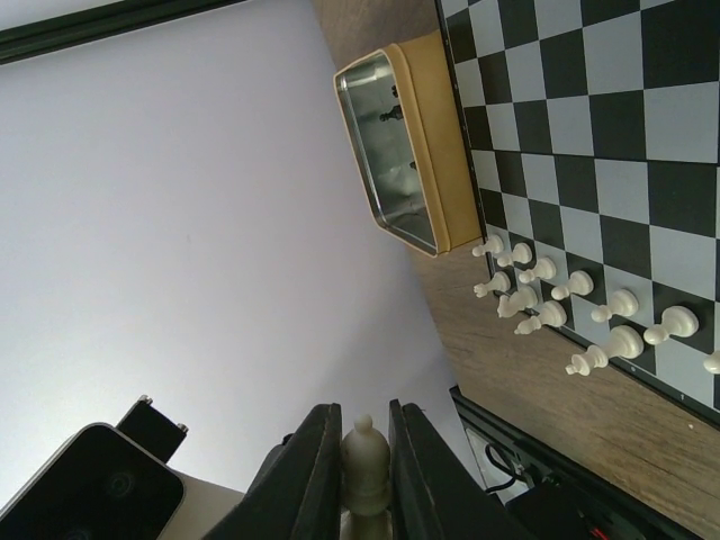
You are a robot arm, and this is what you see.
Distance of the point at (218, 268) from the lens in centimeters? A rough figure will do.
68 cm
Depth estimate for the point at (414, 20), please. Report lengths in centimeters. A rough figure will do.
39 cm
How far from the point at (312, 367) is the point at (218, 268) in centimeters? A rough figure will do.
21 cm
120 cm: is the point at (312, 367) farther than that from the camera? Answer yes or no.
no
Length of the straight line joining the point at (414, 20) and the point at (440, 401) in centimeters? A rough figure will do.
56 cm
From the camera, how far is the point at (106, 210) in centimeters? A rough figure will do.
65 cm
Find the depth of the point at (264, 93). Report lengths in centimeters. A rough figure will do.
70 cm
